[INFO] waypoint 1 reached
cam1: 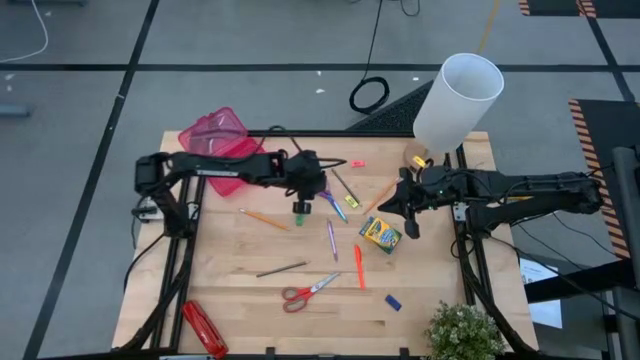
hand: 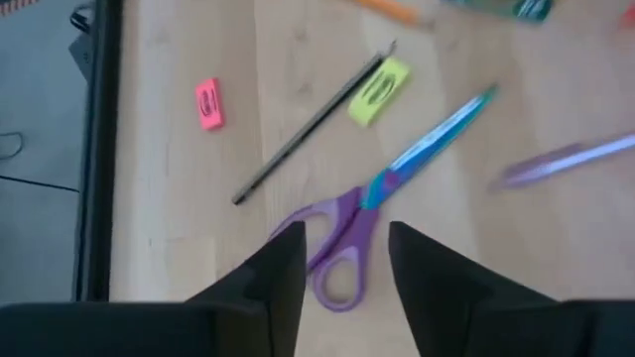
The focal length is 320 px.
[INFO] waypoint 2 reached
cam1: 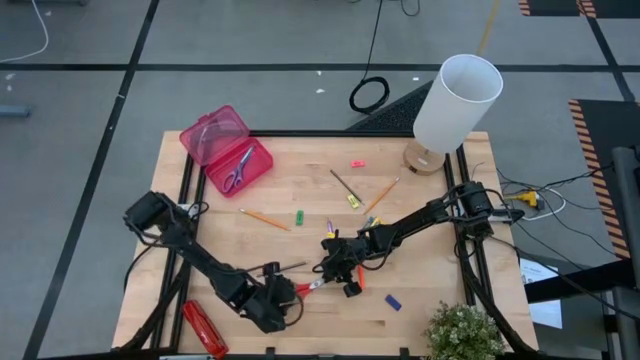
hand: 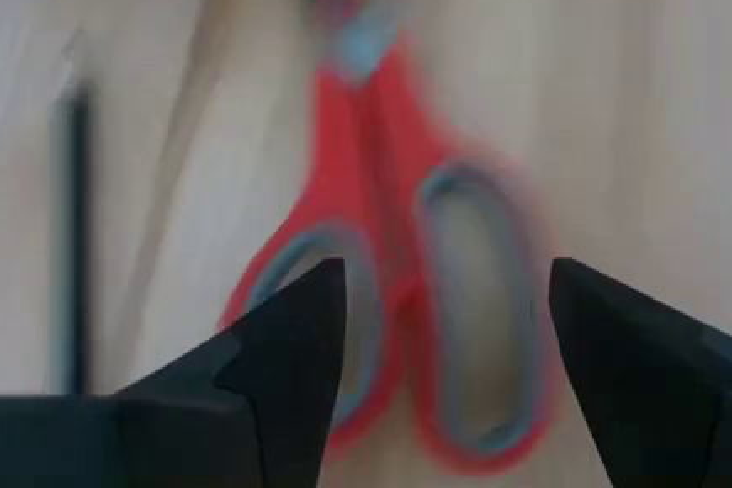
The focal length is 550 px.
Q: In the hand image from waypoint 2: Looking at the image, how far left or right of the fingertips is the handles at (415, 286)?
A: left by 0.007 m
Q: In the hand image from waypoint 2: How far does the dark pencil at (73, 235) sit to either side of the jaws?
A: left by 0.090 m
